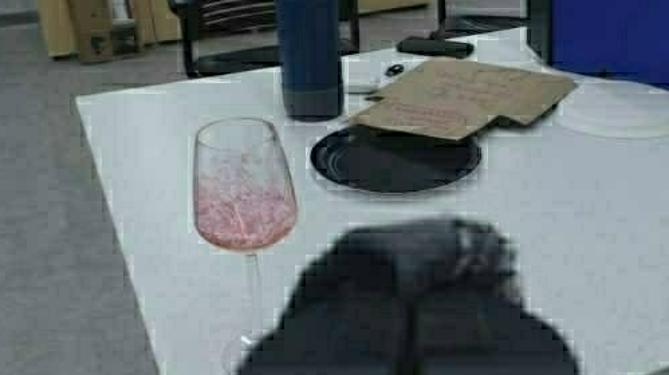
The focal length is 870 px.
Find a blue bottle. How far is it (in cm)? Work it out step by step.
Pixel: (310, 34)
Opposite edges: (278, 33), (338, 29)
Apparent size = √((338 − 278)² + (33 − 29)²) = 60 px
Physical size ≈ 8.1 cm
Depth = focal length × physical size ÷ apparent size = 870 × 8.1 ÷ 60 = 117.5 cm
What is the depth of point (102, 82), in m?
3.83
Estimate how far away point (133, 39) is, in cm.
410.4
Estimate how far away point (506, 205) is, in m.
0.98
